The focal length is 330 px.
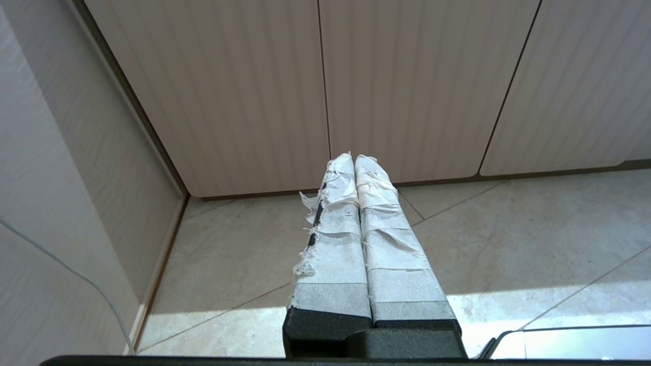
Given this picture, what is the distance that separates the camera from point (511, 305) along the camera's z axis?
73.8 cm

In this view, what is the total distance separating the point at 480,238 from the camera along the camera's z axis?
866 mm

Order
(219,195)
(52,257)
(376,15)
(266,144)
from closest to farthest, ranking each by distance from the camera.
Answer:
(52,257), (376,15), (266,144), (219,195)

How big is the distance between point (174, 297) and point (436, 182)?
79.4 cm

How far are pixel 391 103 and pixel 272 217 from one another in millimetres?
464

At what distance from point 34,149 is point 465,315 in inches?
34.38

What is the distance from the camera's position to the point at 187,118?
30.82 inches

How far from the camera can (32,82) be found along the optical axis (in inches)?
20.49

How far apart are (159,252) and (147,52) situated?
1.629 feet

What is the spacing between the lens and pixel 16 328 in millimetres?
470

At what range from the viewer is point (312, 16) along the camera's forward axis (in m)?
0.62

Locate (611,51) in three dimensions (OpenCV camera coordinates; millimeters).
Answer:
(605, -291, 690)

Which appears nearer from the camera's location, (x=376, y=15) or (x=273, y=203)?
(x=376, y=15)

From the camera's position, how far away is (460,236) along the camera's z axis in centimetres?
87.6

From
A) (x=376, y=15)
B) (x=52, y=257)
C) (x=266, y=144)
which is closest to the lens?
(x=52, y=257)

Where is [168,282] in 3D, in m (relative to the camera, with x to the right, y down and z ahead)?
(-0.403, 0.242, 0.846)

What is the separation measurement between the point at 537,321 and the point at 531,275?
0.370ft

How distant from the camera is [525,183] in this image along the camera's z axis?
982 millimetres

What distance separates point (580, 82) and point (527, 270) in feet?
1.48

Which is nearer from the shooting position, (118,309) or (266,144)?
(118,309)

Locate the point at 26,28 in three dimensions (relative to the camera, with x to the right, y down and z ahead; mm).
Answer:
(-471, -253, 518)

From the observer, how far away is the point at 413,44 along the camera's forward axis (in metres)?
0.67
